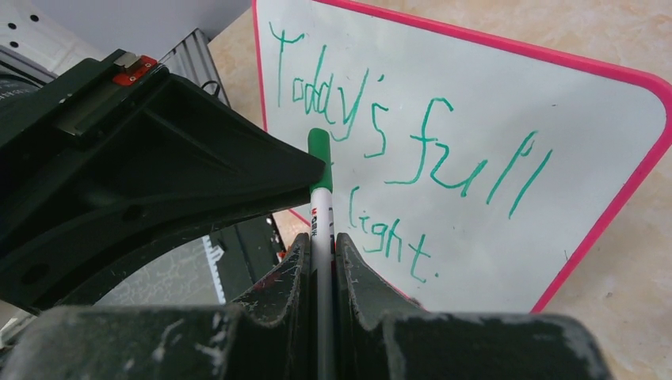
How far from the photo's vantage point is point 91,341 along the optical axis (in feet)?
0.104

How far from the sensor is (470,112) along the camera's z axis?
0.770ft

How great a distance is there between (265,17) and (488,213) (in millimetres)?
279

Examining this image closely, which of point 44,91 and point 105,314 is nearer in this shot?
point 105,314

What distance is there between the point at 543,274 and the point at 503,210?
0.055 metres

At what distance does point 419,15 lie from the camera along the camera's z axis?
1.693ft

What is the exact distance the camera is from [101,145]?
122mm

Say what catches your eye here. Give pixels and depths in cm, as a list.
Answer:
- marker (321, 206): 15.0 cm

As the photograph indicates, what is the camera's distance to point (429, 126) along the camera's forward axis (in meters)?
0.262

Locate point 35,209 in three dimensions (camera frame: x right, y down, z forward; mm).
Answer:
(-94, 5, 106)

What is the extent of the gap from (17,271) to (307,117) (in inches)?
11.41

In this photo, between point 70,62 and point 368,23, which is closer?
point 368,23

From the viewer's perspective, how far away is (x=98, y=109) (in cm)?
12.4

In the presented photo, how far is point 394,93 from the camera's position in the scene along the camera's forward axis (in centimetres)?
27.2

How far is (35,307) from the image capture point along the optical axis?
119 millimetres

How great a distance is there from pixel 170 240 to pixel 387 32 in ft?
0.675

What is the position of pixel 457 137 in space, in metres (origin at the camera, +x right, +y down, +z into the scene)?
(0.089, -0.040, 0.249)

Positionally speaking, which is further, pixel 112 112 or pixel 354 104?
pixel 354 104
